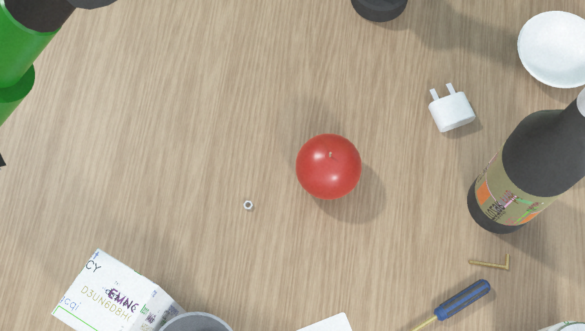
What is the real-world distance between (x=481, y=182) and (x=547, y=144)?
0.502 ft

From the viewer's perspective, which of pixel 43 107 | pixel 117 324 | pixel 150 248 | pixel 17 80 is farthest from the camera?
pixel 43 107

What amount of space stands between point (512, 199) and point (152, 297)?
1.199ft

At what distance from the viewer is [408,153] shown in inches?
33.94

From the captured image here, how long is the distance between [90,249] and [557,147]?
0.52 metres

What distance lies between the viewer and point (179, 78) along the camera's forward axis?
0.90 meters

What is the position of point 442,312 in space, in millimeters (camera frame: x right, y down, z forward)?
(164, 161, 784)

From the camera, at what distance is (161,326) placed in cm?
71.5

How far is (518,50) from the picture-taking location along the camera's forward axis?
0.88 metres

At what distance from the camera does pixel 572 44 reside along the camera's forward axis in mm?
904

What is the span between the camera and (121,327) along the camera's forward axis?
2.011 ft

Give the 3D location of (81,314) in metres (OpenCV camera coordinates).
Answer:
(-0.182, 0.129, 0.616)

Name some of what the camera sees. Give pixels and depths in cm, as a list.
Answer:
- hex key (492, 264): 81.3 cm
- plug (450, 109): 85.7 cm
- screwdriver (457, 303): 78.7 cm
- bowl (554, 48): 90.3 cm

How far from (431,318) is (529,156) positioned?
0.766 feet

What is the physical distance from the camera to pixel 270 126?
34.40 inches

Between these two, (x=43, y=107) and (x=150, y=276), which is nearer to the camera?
(x=150, y=276)

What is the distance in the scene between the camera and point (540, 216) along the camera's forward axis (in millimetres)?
836

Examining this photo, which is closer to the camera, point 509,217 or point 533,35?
point 509,217
